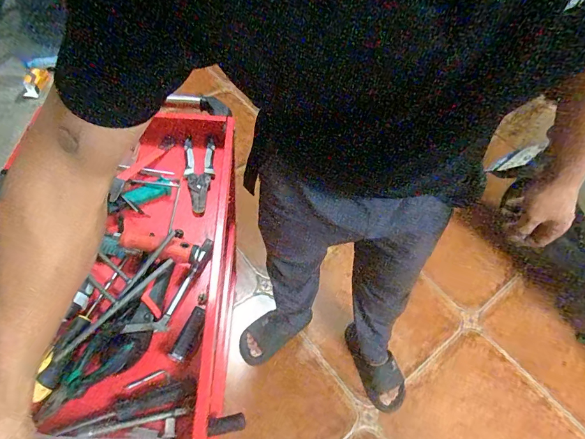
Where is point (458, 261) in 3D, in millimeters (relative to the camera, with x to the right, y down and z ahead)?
(578, 149, 1359)

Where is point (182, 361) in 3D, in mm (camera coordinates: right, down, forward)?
(-139, 178, 462)

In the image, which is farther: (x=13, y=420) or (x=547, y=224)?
(x=547, y=224)

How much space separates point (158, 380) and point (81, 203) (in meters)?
0.26

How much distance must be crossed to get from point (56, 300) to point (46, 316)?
0.048ft

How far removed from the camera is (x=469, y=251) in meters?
1.38

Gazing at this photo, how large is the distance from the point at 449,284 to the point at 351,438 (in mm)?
600

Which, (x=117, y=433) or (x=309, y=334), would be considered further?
(x=309, y=334)

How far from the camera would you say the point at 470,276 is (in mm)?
1335

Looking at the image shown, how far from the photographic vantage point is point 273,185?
2.121ft

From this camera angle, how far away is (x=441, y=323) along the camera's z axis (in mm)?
1240

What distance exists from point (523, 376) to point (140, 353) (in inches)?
45.79

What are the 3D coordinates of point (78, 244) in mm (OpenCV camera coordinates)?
(-190, 22, 321)

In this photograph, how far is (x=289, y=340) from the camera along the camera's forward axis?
3.742ft

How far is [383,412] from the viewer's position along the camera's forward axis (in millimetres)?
1069

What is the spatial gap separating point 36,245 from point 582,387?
1454 mm

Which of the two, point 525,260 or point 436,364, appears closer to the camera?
point 436,364

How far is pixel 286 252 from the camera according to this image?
0.77 meters

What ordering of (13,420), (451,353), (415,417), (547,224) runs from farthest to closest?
(451,353)
(415,417)
(547,224)
(13,420)

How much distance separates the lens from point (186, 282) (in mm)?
531

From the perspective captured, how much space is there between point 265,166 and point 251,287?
679 millimetres

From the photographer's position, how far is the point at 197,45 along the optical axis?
0.45 metres

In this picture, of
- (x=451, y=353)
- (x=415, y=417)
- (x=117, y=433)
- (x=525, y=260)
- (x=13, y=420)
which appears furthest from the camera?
(x=525, y=260)
